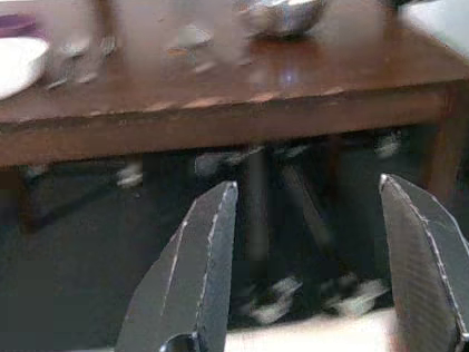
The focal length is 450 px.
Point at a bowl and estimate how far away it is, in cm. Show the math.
Location: (275, 10)
Edge pixels: (238, 13), (325, 6)
Apparent size = √((325 − 238)² + (13 − 6)²) = 87 px
True size ≈ 14.1 cm
Depth = focal length × true size ÷ apparent size = 450 × 14.1 ÷ 87 = 72.9 cm
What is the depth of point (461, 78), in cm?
56.9
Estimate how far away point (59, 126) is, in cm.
52.8
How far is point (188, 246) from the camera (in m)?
0.081
